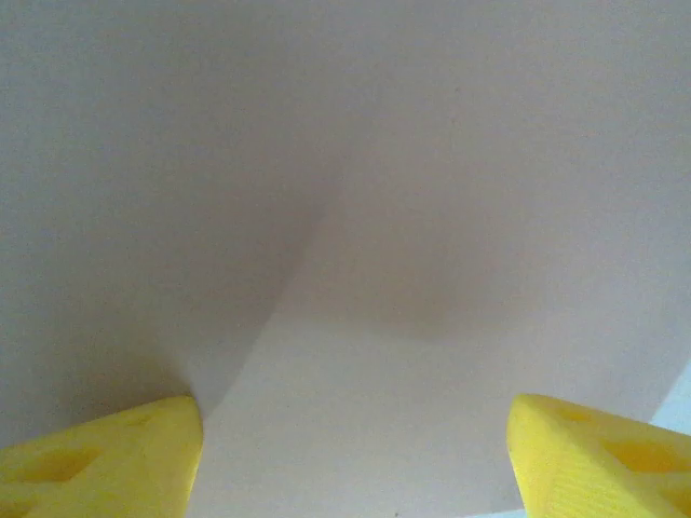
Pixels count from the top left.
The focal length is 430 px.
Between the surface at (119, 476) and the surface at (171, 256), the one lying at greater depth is the surface at (171, 256).
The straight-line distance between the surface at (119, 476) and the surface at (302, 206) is 6.0 cm.
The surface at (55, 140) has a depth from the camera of 7.8 cm.
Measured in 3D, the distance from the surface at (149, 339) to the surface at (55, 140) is 4.5 cm.
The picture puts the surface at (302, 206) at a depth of 9.5 cm.
